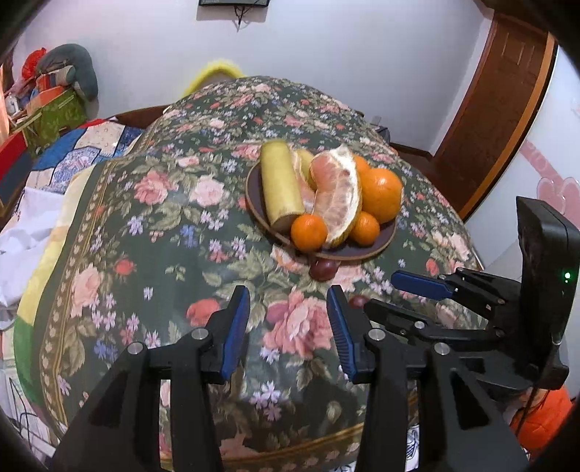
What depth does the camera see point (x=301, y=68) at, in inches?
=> 46.8 inches.
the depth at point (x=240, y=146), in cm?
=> 34.7 centimeters.
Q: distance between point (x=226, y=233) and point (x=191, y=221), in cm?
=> 4.1 centimeters.
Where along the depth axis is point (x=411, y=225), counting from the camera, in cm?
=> 28.9 centimeters.
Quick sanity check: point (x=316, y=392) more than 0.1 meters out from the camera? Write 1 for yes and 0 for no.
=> 1
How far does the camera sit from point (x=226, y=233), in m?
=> 0.222 meters.
